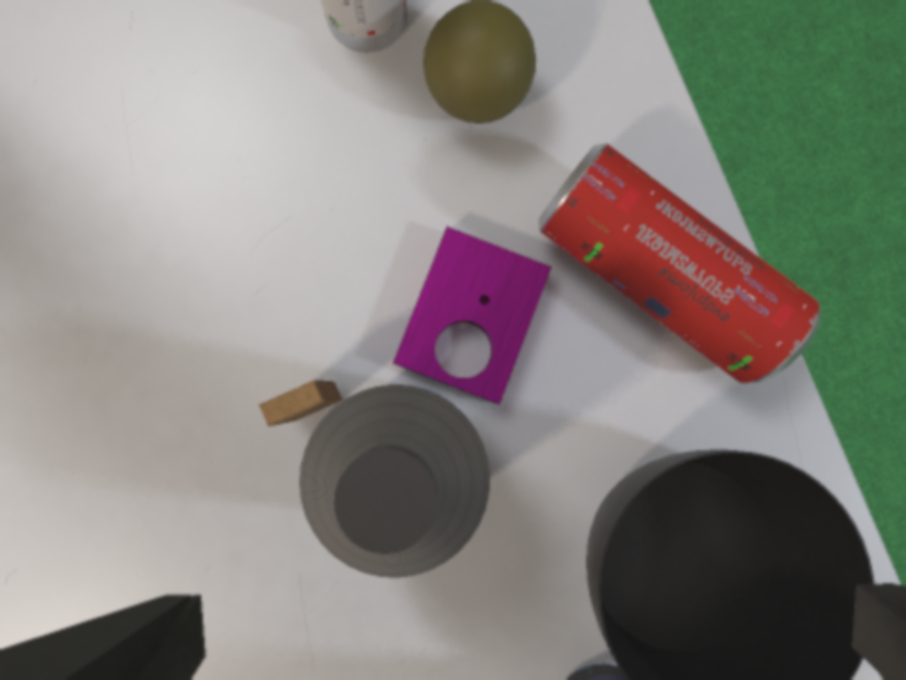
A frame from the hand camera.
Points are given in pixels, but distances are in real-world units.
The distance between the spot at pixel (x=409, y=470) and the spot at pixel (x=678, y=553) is 0.203 m.
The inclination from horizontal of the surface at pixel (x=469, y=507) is 53 deg.
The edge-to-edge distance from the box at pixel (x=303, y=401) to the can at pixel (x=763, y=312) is 0.128 m.
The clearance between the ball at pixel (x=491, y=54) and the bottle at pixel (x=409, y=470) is 0.136 m.
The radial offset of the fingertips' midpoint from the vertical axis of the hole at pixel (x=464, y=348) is 0.056 m.
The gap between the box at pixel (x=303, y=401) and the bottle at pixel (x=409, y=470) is 0.009 m.
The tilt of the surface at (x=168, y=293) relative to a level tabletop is 0 deg.
